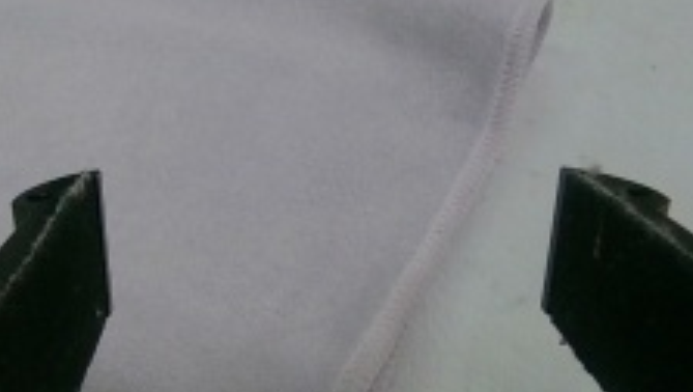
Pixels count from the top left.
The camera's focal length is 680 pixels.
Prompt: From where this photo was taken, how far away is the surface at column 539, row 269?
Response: 0.188 m

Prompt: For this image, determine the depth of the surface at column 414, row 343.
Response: 0.170 m

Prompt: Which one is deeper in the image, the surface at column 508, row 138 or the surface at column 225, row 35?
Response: The surface at column 225, row 35

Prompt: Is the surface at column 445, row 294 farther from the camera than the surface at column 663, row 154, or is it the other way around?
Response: The surface at column 663, row 154

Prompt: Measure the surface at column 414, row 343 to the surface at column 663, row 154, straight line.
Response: 0.105 m

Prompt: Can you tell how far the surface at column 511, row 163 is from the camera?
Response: 0.214 m

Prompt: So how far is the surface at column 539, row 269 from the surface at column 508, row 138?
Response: 0.051 m

